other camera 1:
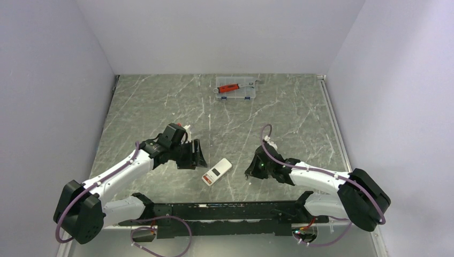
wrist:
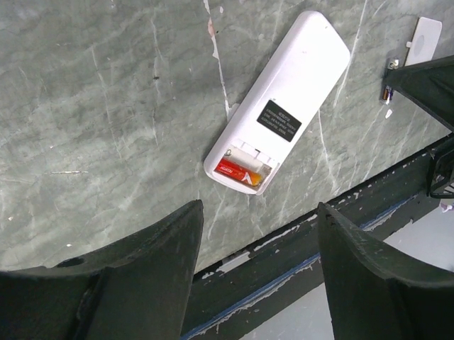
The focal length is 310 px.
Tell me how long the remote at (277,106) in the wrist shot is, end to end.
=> Somewhere around 13.1 centimetres.
